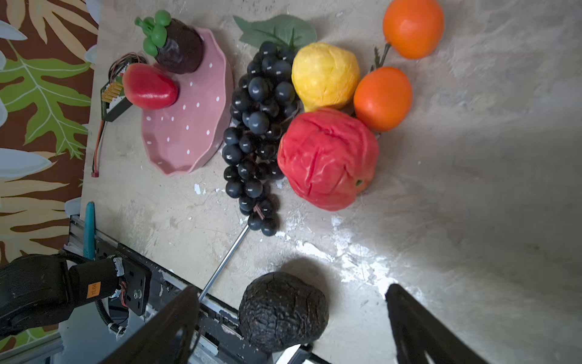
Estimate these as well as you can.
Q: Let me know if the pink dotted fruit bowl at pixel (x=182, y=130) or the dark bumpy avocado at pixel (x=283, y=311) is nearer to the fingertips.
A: The dark bumpy avocado.
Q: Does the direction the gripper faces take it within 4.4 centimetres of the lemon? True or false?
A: False.
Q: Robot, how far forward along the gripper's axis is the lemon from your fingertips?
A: Approximately 10.9 centimetres.
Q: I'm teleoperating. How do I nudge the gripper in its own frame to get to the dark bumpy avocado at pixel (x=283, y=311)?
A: Left 0.6 centimetres, down 6.9 centimetres and forward 3.9 centimetres.
